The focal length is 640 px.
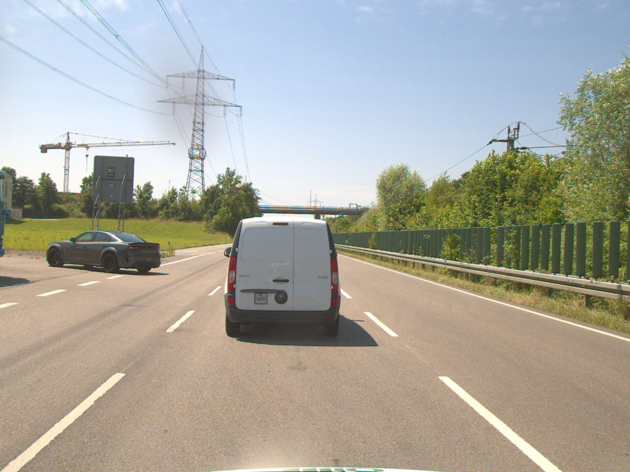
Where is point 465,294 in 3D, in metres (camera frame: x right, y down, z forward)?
(4.19, 1.55, 17.86)

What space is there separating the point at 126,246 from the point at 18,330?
1344cm

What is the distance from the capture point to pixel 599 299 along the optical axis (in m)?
14.4

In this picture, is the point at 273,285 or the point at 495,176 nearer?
the point at 273,285

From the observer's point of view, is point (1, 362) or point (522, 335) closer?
point (1, 362)

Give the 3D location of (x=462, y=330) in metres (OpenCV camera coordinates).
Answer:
(2.42, 1.49, 10.53)

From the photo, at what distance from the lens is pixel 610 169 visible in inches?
696

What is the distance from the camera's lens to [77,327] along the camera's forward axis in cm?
1025

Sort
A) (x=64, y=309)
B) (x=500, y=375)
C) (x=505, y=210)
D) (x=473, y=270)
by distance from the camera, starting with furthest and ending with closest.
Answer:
(x=505, y=210) > (x=473, y=270) > (x=64, y=309) > (x=500, y=375)

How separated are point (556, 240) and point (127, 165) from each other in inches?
1051

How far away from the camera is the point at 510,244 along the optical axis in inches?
755

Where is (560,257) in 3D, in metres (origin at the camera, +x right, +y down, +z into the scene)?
(6.20, 0.51, 16.20)

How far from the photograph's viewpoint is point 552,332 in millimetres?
10736

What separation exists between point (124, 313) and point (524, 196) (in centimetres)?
1721

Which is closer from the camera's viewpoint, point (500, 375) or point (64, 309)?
point (500, 375)

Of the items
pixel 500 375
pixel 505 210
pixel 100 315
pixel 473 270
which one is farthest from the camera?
pixel 505 210

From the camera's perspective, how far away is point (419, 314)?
1264 centimetres

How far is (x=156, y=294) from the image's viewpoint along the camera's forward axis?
624 inches

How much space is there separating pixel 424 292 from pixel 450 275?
23.3 ft

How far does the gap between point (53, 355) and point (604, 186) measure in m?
15.6

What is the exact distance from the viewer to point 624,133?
17.8 meters

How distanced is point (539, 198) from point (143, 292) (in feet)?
47.7

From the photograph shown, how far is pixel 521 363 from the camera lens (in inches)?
308
